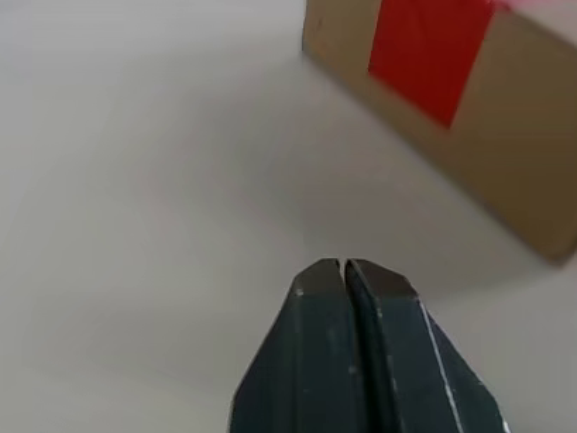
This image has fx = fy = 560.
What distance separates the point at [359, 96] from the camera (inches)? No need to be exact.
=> Estimated at 9 inches.
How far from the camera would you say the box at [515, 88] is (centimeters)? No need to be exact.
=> Roughly 16 centimeters from the viewpoint.
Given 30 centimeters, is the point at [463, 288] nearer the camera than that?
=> Yes
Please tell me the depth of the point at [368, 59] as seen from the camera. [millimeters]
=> I'd estimate 211 millimeters.
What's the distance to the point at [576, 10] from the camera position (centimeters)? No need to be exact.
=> Estimated at 16 centimeters.
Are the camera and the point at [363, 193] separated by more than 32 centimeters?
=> No
